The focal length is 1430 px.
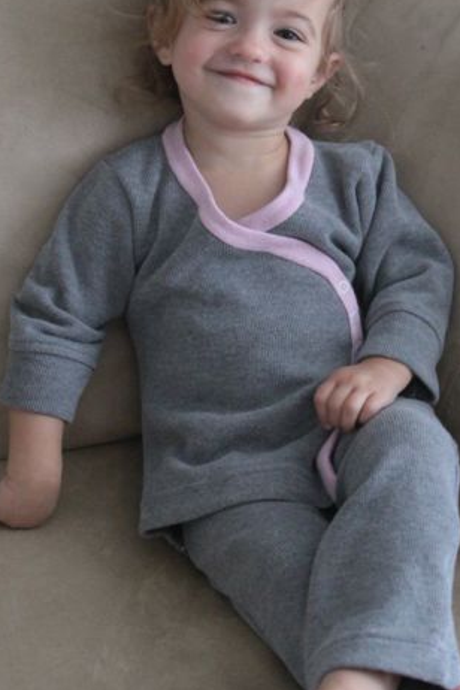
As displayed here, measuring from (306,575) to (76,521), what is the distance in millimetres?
259

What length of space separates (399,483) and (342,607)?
0.13 metres

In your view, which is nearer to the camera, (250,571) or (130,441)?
(250,571)

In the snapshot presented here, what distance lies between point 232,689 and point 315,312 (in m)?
0.38

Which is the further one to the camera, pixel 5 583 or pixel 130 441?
pixel 130 441

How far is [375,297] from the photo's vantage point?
1399 millimetres

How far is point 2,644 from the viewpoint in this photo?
1.19m

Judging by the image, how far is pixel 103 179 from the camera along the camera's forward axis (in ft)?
4.55

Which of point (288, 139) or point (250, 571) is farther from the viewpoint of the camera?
point (288, 139)

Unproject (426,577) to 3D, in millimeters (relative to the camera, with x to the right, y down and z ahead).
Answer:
(153, 181, 1116)

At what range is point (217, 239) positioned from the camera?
1372mm

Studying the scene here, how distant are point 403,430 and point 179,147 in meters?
0.37

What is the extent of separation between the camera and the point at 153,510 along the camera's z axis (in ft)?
4.30

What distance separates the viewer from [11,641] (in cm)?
119

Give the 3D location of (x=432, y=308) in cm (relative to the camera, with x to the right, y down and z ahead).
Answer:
(19, -3, 135)

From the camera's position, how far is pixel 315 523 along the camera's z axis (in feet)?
4.12

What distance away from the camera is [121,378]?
144cm

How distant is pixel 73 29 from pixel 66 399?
0.36m

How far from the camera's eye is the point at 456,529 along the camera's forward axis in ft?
3.88

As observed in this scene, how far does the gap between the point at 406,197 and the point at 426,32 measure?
172mm

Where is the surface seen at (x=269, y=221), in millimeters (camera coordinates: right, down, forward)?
(38, -120, 1387)
